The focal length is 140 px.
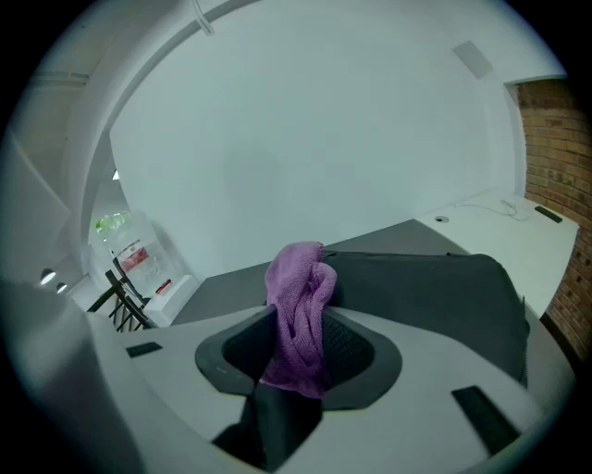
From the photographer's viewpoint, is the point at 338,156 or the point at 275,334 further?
the point at 338,156

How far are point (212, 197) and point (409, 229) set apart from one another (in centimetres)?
87.8

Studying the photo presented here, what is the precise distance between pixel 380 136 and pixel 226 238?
0.822 m

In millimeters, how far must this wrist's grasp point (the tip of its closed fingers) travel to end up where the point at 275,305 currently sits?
13

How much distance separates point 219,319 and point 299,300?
0.057m

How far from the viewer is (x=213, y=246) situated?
2.223 feet

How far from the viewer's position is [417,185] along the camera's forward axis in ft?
1.609

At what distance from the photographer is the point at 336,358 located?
0.074 metres

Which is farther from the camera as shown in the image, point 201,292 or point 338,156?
point 201,292

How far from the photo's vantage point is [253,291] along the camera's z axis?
0.525 m

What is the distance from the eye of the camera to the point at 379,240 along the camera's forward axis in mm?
525

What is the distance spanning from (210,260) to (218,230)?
21.5 centimetres

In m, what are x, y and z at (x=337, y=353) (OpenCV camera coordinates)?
(0.025, 0.074, 0.074)

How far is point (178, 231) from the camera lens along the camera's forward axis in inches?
25.67

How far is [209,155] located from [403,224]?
0.905 meters

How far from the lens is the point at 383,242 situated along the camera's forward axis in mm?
505

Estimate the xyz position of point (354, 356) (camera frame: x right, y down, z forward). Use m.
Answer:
(0.031, 0.066, 0.061)

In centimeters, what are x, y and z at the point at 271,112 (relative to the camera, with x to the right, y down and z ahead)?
(-10.3, -47.4, 41.4)

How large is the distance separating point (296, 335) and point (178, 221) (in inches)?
33.89

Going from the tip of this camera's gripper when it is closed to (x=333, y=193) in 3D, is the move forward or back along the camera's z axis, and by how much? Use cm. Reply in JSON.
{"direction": "forward", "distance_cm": 43.6}

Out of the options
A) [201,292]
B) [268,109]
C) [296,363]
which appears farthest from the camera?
[201,292]

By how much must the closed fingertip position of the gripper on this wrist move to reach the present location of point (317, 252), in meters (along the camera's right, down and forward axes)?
(0.023, -0.041, 0.011)

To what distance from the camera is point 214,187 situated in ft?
1.793

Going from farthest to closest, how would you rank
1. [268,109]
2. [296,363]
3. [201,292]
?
[201,292] > [268,109] > [296,363]

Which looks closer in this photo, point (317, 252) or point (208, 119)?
point (317, 252)

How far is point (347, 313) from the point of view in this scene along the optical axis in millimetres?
86

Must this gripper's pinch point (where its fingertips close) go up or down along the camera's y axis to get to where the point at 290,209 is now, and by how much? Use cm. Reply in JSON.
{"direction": "up", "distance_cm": 17.5}
